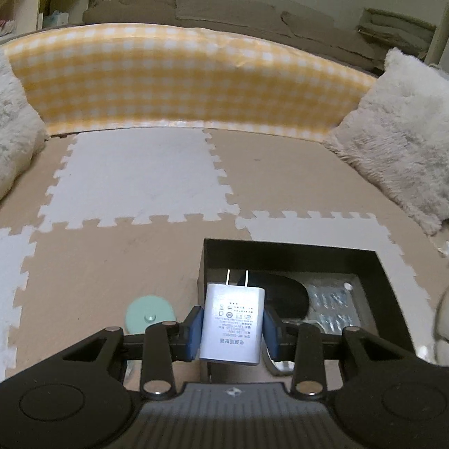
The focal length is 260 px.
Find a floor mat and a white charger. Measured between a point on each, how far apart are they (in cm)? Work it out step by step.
Floor mat: pixel (103, 263), depth ≈ 27.0 cm
White charger: pixel (232, 325), depth ≈ 13.8 cm
Gap in the image plane ≈ 15.1 cm
Depth gap = 27.0 − 13.8 = 13.2 cm
Straight-line distance = √(gap in the image plane² + depth gap²) = √(15.1² + 13.2²) = 20.1 cm
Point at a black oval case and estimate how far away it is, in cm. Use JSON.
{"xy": [284, 292], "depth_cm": 25.5}
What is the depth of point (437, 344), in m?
0.268
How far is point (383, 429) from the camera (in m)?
0.039
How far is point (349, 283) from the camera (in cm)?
29.6
